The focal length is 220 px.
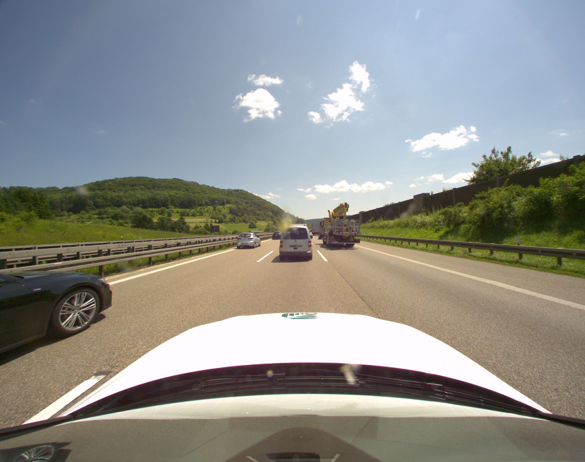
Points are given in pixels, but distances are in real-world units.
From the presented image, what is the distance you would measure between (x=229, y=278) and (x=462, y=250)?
12708 millimetres

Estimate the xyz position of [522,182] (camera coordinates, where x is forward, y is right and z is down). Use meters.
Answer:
(16.37, 16.86, -3.51)

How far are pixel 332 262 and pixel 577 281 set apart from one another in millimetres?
7406

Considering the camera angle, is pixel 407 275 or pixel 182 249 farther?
pixel 182 249

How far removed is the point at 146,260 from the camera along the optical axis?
10.9 m

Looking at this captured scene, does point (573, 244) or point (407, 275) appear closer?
point (407, 275)

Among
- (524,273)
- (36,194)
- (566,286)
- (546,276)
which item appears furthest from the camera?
(36,194)

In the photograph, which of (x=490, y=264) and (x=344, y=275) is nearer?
(x=344, y=275)

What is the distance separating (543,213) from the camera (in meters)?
12.4

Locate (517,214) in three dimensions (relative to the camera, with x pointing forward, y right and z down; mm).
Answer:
(12936, 13038, -904)

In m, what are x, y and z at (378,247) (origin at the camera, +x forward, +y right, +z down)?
(18.44, 6.87, 1.47)

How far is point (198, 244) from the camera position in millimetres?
18297

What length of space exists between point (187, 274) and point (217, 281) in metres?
1.91

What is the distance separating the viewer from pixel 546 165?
14717 millimetres

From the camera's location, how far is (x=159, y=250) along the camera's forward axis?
13474 mm

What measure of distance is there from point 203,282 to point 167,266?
458cm

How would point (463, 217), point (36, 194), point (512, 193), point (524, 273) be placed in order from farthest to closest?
point (36, 194) → point (463, 217) → point (512, 193) → point (524, 273)

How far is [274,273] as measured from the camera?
7.96m

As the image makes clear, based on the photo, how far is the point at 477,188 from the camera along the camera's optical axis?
20.4 meters

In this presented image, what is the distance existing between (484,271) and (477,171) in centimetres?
2009

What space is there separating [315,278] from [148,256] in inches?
319

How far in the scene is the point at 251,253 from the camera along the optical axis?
1499cm

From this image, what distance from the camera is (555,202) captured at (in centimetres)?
1193
